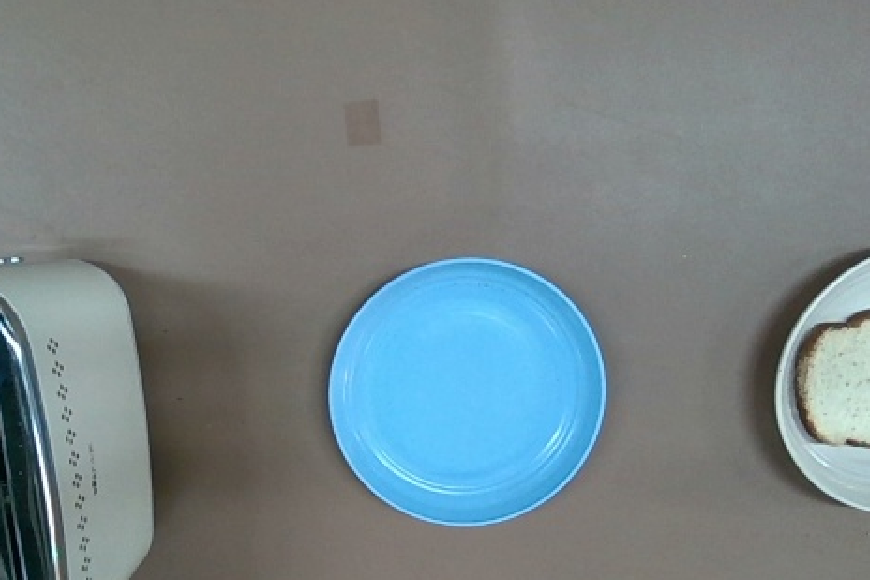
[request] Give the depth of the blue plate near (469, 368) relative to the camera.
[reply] Looks like 0.538 m.
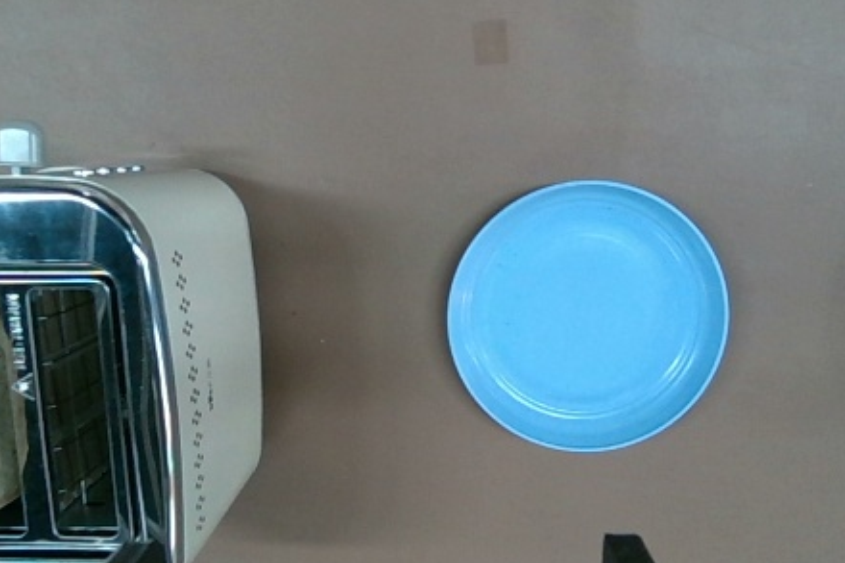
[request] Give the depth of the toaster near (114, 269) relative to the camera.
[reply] Looks like 0.374 m.
